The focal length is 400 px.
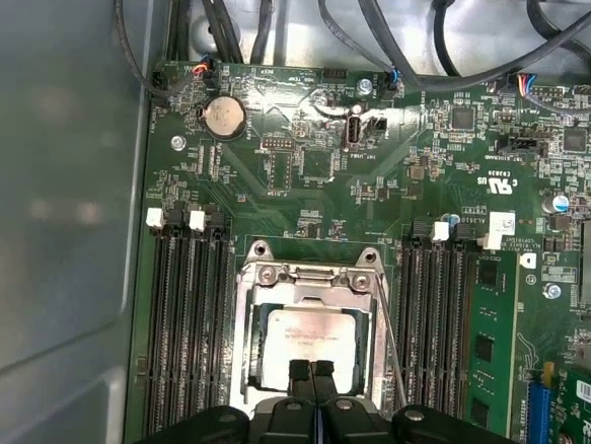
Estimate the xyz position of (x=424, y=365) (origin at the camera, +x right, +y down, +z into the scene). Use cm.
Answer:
(6.4, 7.1, 20.0)

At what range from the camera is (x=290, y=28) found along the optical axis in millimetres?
226

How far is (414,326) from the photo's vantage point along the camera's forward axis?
20.0 centimetres

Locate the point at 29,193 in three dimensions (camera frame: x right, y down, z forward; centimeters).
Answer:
(-8.3, -0.9, 12.3)

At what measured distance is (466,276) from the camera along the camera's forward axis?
0.199 metres

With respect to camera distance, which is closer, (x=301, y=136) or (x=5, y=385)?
(x=5, y=385)

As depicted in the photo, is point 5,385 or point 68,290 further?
point 68,290

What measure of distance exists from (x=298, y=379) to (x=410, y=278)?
8.7 cm

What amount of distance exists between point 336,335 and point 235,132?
0.112 m

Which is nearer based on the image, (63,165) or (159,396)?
(63,165)

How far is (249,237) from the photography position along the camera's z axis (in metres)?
0.205

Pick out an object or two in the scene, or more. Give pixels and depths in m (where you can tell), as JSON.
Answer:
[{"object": "thin wire locking lever", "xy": [392, 341]}, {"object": "green motherboard", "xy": [302, 168], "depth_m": 0.207}, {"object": "cpu cover", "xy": [312, 277], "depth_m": 0.199}]

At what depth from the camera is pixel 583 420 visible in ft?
0.554

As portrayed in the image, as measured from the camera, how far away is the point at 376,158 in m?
0.207

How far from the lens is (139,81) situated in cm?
18.1

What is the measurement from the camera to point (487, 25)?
0.737ft

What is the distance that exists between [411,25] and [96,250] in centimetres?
19.9

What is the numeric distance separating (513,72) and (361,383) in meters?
0.172
